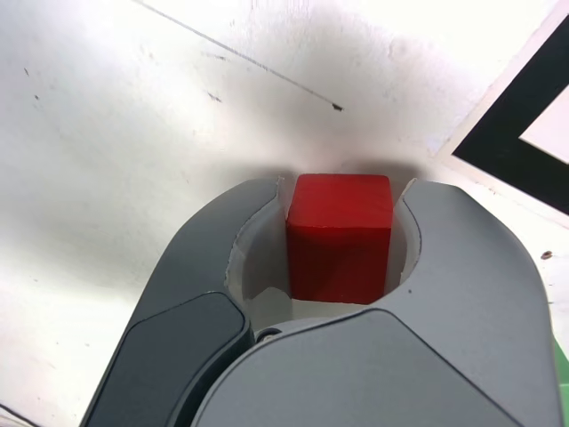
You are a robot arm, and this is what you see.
Of the red cube at (339, 236) and pixel (149, 350), nearest the camera position is pixel (149, 350).
The camera's distance to pixel (218, 171) is greater than its distance to pixel (172, 65) by 2.5 cm.
Pixel (547, 136) is at a depth of 13.8 cm.
Going straight from the red cube at (339, 236) to pixel (172, 65) covers 9.9 cm.
The straight-line distance between pixel (149, 350) and pixel (342, 92) is 11.7 cm.
Pixel (469, 129) has a depth from the camera of 14.1 cm.
